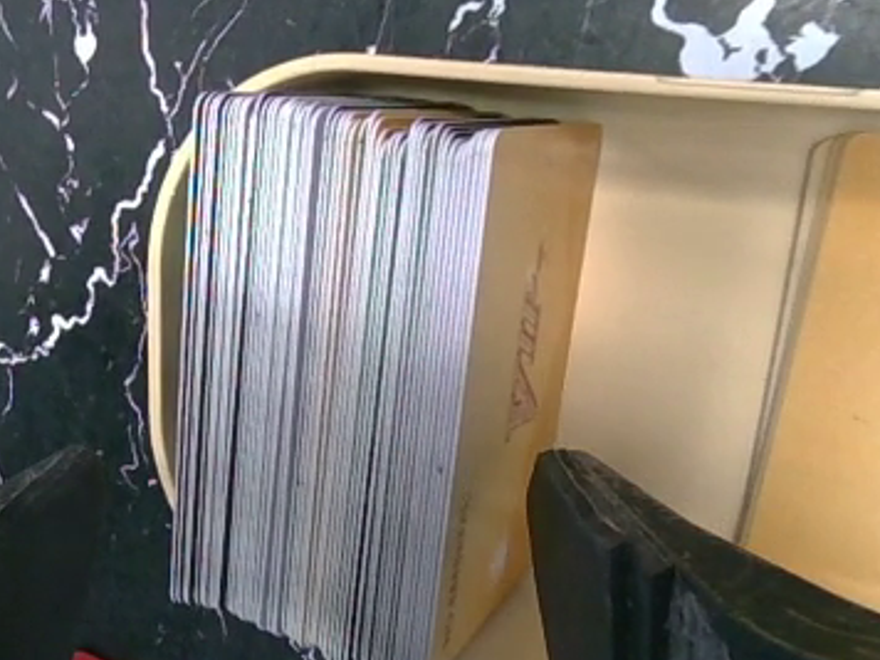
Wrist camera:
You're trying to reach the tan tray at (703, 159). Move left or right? Going by the photo, right.
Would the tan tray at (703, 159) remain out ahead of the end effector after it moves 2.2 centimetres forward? Yes.
